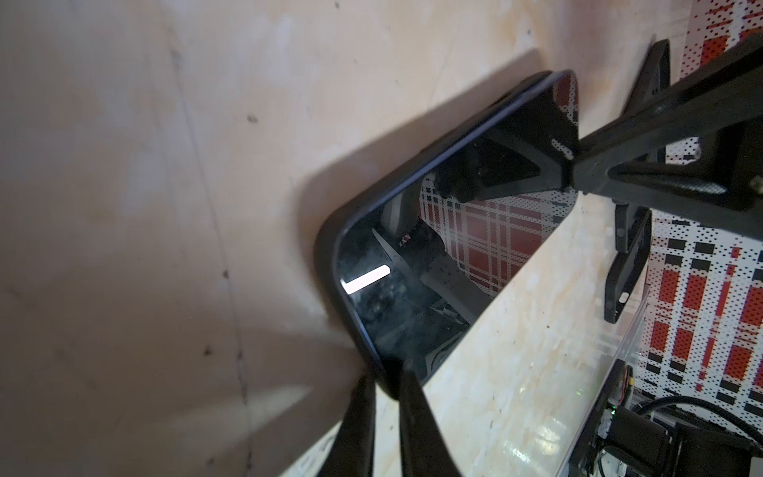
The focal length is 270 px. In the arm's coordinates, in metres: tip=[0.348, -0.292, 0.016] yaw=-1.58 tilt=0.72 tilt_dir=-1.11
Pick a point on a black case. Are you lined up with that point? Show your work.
Black case: at (326, 255)
Going straight down, the gripper lands at: (385, 390)
Gap right in the picture ≈ -0.020 m
Gap up in the picture ≈ 0.049 m
Picture right, in the arm's axes = (cos(yaw), sin(yaw)) = (cos(-1.58), sin(-1.58)) = (-0.009, -1.000)
Picture up, in the arm's axes = (-sin(yaw), cos(yaw)) = (1.000, -0.009)
Move = gap right × picture right + gap up × picture up = -0.020 × (-0.009, -1.000) + 0.049 × (1.000, -0.009) = (0.049, 0.020) m
Target = tip + move = (0.348, -0.292) + (0.049, 0.020) = (0.397, -0.272) m
Length of the move = √(0.049² + 0.020²) = 0.053 m
Lined up (within 0.02 m)? 0.053 ≥ 0.02, so no
